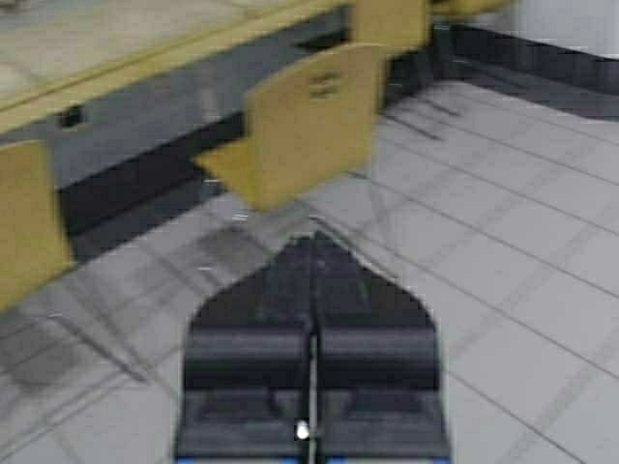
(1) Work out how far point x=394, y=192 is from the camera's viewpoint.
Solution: 7.1 feet
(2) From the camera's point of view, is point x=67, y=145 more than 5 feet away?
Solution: Yes
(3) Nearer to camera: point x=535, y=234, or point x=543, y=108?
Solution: Point x=535, y=234
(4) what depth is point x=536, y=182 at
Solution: 7.0 feet
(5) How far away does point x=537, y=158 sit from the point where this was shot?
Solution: 7.4 feet
